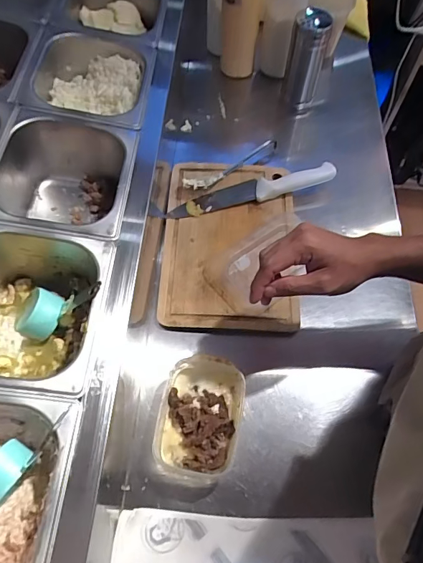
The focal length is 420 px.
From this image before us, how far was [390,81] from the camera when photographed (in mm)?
1311

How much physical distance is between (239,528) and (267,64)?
2.542 feet

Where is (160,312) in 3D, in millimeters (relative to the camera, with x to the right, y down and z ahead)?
(-72, 44, 593)

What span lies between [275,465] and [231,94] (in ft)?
2.143

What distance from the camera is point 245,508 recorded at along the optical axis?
1.607ft

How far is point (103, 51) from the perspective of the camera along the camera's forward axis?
640mm

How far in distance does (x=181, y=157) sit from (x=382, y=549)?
63.2cm

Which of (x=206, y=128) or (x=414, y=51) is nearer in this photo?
(x=206, y=128)

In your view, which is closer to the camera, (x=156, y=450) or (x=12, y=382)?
(x=12, y=382)

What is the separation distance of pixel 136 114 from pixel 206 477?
460 mm

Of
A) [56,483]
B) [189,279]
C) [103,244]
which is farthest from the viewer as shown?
[189,279]

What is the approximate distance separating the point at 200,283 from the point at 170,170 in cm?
22.4

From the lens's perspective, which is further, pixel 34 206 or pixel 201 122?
pixel 201 122

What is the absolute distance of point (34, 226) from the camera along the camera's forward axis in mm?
463

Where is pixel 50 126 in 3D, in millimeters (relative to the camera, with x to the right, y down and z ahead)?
(-207, -200, 546)

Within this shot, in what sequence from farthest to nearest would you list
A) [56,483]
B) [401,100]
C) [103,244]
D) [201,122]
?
[401,100] → [201,122] → [103,244] → [56,483]

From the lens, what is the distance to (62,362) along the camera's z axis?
0.477 meters

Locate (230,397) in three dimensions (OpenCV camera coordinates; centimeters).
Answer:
(2.4, 14.5, 53.1)

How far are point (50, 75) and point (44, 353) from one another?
41.0 centimetres

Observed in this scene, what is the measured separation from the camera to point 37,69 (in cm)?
60.2

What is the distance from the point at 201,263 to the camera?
62.3cm

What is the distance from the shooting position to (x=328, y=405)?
21.51 inches

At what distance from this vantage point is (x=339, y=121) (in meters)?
1.120
